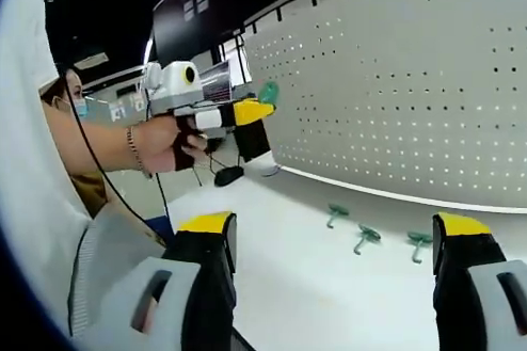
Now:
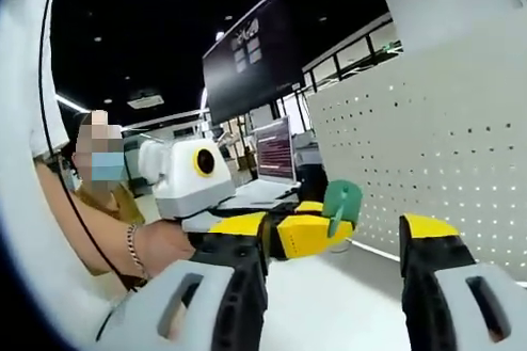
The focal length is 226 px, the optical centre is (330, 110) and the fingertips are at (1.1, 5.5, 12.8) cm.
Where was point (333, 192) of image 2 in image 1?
[263, 89]
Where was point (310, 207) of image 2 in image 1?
[251, 99]
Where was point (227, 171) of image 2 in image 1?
[200, 84]
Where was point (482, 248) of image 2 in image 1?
[408, 176]
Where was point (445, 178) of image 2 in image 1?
[369, 114]
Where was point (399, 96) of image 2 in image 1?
[333, 38]
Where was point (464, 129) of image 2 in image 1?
[388, 74]
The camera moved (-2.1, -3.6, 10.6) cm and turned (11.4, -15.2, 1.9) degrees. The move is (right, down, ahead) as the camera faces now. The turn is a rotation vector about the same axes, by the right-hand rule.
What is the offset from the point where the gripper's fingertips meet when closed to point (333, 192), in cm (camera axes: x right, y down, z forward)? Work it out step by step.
In image 1: (263, 89)
Lens distortion: too large to triangulate
Depth by eye: about 14.8 cm
Right of the camera: about 0.2 cm
Down from the camera: about 5.6 cm
From the fingertips = (right, down, depth) - fingertips = (0.2, 5.6, 14.8) - (1.1, 5.5, 12.8) = (-0.9, 0.1, 2.0) cm
Between the fingers? no
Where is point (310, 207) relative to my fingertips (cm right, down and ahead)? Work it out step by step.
In image 1: (251, 99)
Lens distortion: too large to triangulate
Depth by eye: about 16.2 cm
Right of the camera: about -1.5 cm
Down from the camera: about 7.4 cm
From the fingertips = (right, down, depth) - fingertips = (-1.5, 7.4, 16.2) - (1.1, 5.5, 12.8) = (-2.6, 1.9, 3.4) cm
Between the fingers? no
